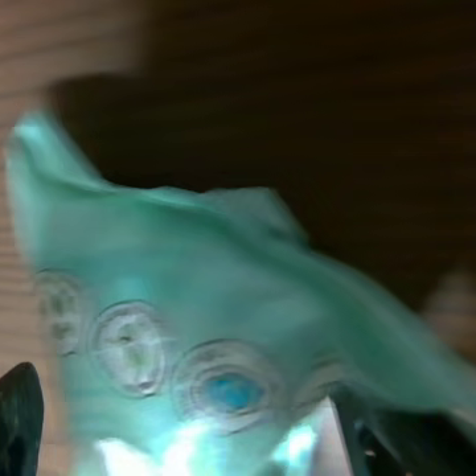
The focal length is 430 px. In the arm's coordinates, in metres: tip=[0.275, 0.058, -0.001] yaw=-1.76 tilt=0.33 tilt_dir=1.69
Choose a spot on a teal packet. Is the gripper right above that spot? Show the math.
Teal packet: at (197, 317)
Spot straight below the gripper: (179, 393)
Offset right in the picture ≈ 0.004 m
Offset up in the picture ≈ 0.024 m
Picture right, in the arm's axes = (cos(yaw), sin(yaw)) = (cos(-1.76), sin(-1.76)) = (-0.188, -0.982)
Picture up, in the arm's axes = (-sin(yaw), cos(yaw)) = (0.982, -0.188)
Move = offset right × picture right + offset up × picture up = 0.004 × (-0.188, -0.982) + 0.024 × (0.982, -0.188) = (0.023, -0.008) m
Target = tip + move = (0.275, 0.058) + (0.023, -0.008) = (0.298, 0.050) m
Length of the move = √(0.023² + (-0.008)²) = 0.024 m
Lined up (within 0.02 m)? 0.024 ≥ 0.02, so no
